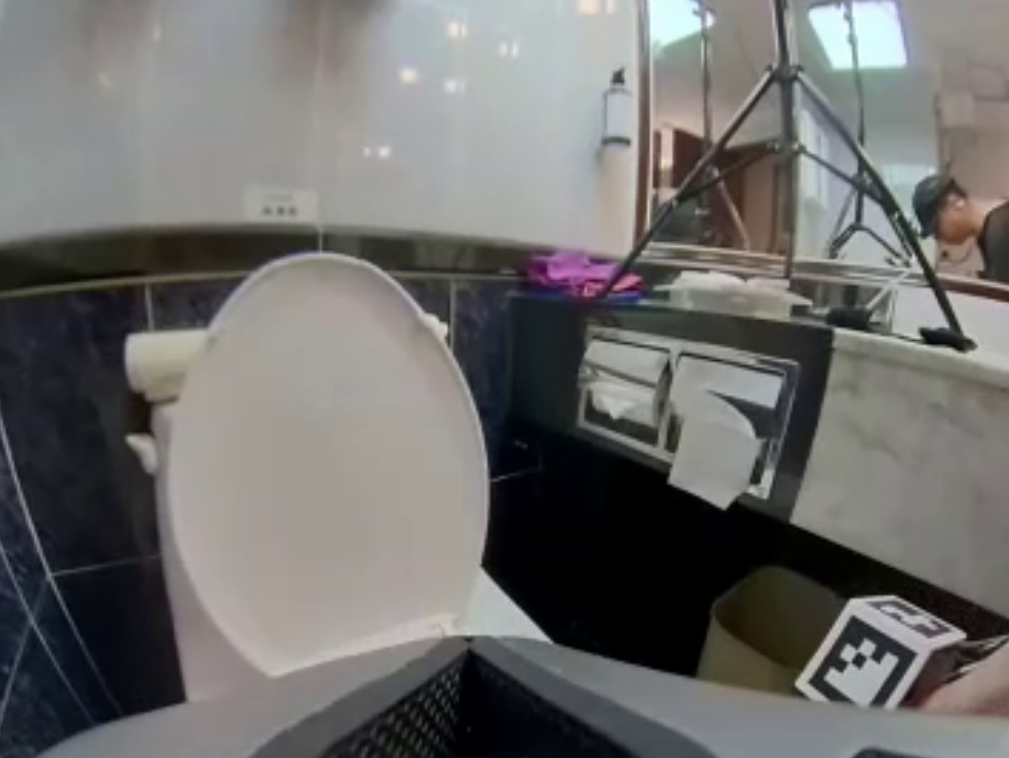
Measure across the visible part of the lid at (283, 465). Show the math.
True span ≈ 34.0 cm
Opposite edges: (168, 496), (474, 416)
Span in the image = √((474 − 168)² + (496 − 416)²) = 316 px
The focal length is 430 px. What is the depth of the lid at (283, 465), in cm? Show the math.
Depth = focal length × true span / span in the image = 430 × 34.0 / 316 = 46.3 cm
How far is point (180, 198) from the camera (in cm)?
46.6
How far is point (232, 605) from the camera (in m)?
0.384
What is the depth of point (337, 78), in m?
0.516
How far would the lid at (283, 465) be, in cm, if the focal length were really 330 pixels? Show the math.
Depth = focal length × true span / span in the image = 330 × 34.0 / 316 = 35.5 cm
